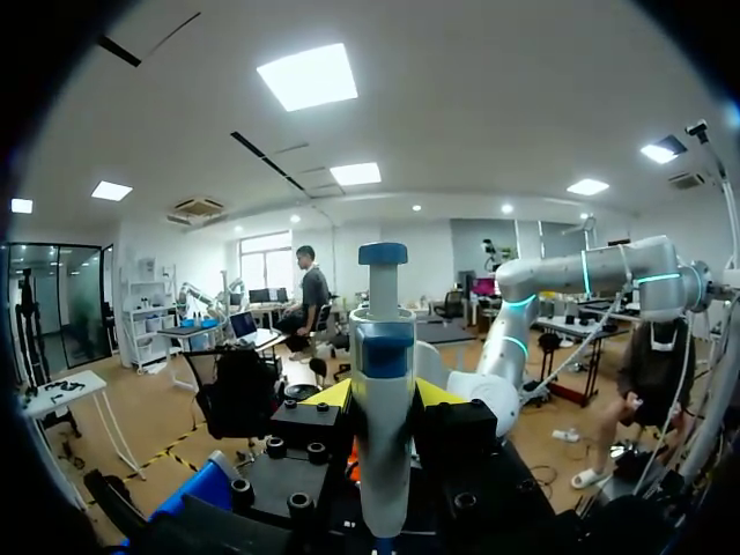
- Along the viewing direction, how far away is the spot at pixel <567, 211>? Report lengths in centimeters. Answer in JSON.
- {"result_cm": 402.8}
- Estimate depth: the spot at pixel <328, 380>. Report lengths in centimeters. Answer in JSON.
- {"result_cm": 287.7}
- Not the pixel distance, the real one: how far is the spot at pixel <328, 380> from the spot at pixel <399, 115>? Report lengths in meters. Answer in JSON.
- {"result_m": 3.014}
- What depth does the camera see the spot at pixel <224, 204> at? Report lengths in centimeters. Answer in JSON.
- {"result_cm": 329.7}
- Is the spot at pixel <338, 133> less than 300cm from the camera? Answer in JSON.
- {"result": true}
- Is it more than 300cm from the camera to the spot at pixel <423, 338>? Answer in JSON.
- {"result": false}
